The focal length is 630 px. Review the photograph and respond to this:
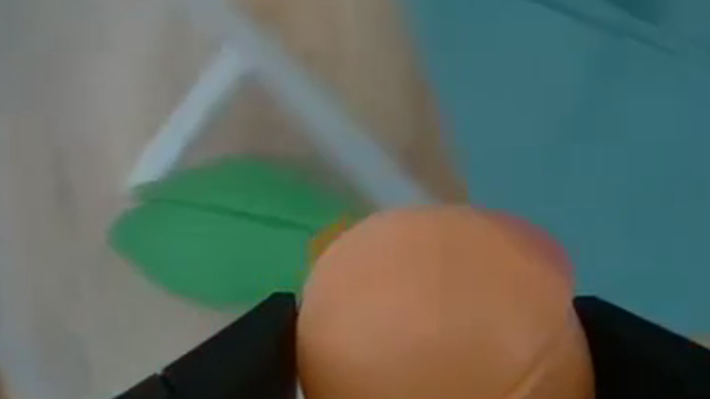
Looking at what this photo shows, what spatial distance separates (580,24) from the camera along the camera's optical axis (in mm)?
175

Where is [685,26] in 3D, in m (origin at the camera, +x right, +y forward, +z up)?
(0.092, 0.172, 0.048)

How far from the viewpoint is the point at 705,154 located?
179 millimetres

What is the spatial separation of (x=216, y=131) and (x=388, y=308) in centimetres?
17.3

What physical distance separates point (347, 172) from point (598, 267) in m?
0.094

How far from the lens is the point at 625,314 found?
9.2cm

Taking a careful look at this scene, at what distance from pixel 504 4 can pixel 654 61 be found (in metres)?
0.045

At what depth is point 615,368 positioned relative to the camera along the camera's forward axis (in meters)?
0.086

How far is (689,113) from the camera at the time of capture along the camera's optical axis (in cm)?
17.6

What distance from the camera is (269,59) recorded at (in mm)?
236

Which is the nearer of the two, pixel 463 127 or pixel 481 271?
pixel 481 271

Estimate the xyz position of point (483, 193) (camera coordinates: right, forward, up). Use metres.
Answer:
(0.041, 0.200, 0.002)

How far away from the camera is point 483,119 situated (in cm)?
19.4

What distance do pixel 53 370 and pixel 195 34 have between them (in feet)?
0.527

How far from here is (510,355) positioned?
8.3cm

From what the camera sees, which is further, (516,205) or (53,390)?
(53,390)

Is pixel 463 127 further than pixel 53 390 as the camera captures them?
No

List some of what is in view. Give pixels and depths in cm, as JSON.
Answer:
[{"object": "orange toy fruit", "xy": [440, 376], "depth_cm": 8.2}]
